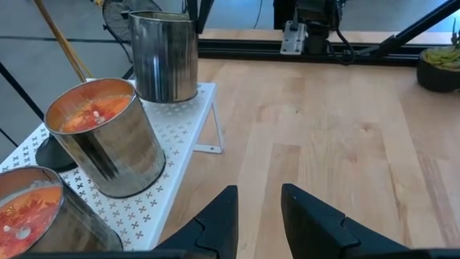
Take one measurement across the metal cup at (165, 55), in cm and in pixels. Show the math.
Real size ≈ 6.7 cm
Edge pixels: (134, 57), (196, 54)
Apparent size = √((196 - 134)² + (57 - 54)²) = 62 px
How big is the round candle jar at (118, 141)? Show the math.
Real size ≈ 11.2 cm
Edge pixels: (74, 88), (152, 182)
Apparent size = √((152 - 74)² + (182 - 88)²) = 122 px
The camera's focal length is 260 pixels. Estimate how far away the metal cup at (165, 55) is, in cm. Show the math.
Depth = focal length · real size / apparent size = 260 · 6.7 / 62 = 28.1 cm
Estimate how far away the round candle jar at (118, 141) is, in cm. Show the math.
Depth = focal length · real size / apparent size = 260 · 11.2 / 122 = 23.9 cm
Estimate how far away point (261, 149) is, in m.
0.468
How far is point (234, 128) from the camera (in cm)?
51.0
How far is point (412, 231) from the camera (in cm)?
34.6
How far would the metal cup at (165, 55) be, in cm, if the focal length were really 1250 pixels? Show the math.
Depth = focal length · real size / apparent size = 1250 · 6.7 / 62 = 135.1 cm
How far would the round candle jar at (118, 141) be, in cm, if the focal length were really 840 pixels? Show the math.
Depth = focal length · real size / apparent size = 840 · 11.2 / 122 = 77.1 cm
